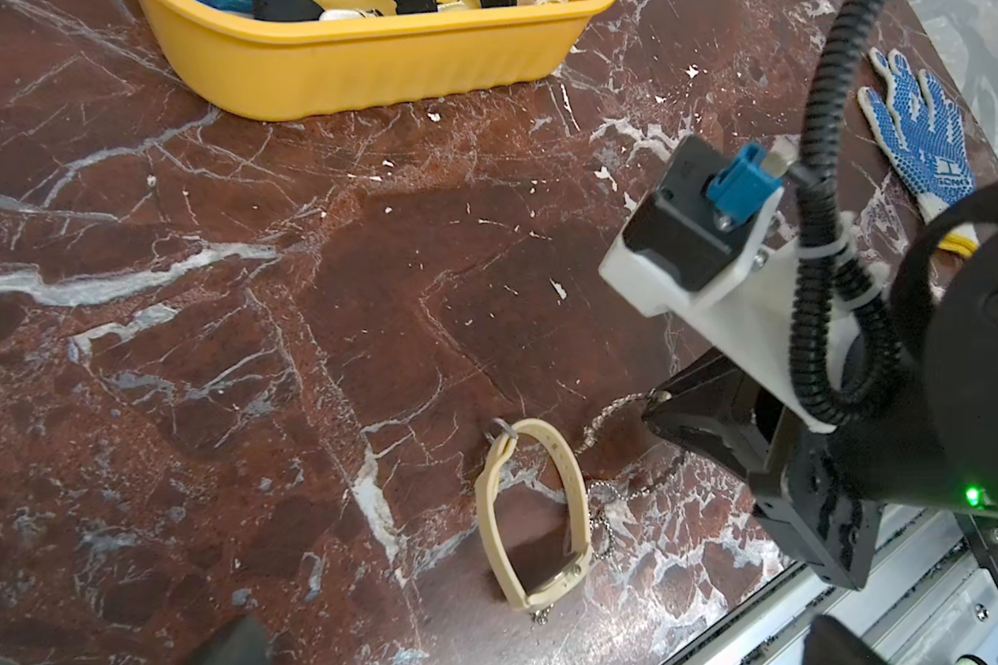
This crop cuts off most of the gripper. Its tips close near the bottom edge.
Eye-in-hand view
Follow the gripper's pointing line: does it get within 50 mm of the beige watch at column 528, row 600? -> nope
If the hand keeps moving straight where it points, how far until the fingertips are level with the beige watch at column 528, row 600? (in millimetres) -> 82 mm
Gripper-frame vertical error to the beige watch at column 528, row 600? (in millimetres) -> down: 89 mm
